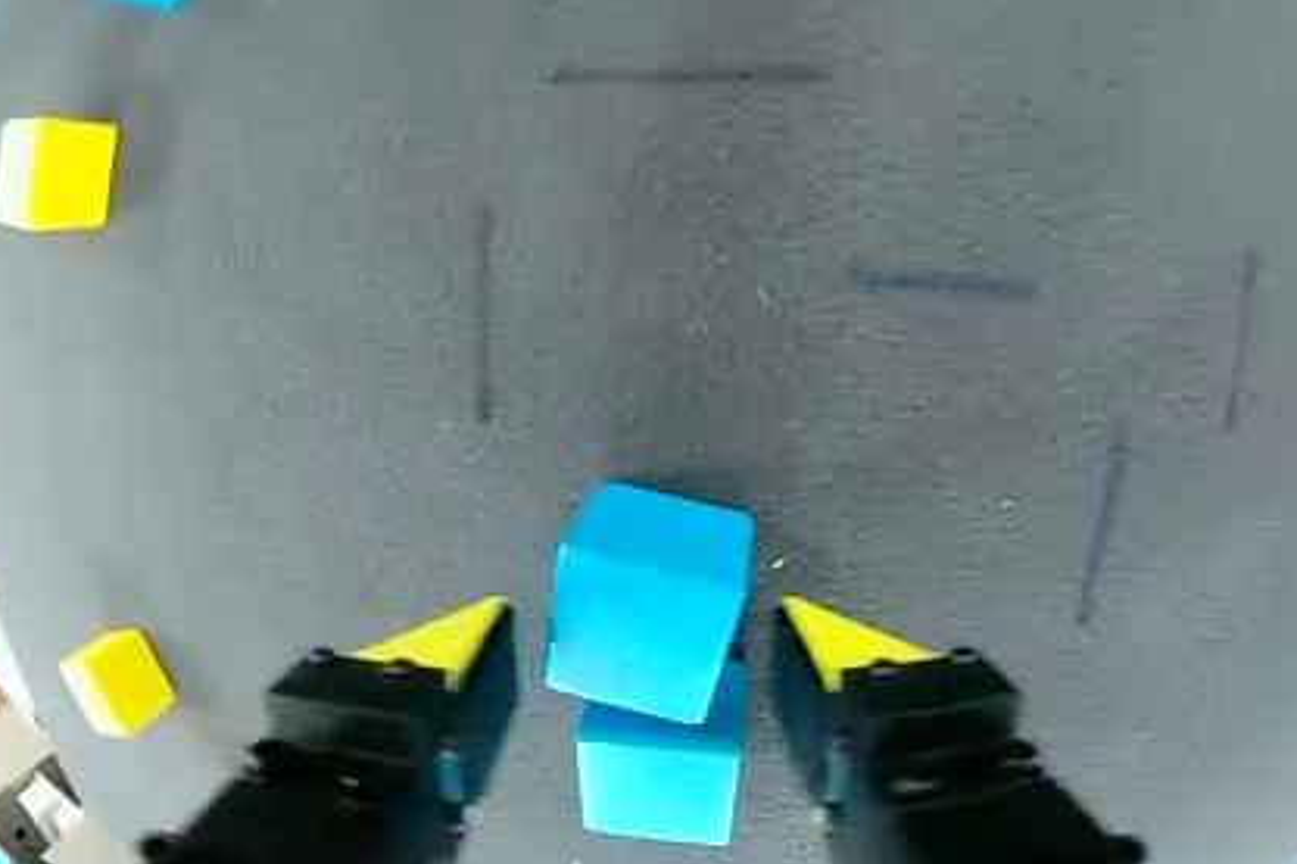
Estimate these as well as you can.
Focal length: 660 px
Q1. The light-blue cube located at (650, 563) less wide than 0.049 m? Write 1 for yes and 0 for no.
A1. 1

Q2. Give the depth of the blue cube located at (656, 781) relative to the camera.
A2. ~10.4 cm

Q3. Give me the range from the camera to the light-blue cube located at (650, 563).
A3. ~9.9 cm

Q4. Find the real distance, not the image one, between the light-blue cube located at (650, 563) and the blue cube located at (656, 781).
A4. ~4.6 cm

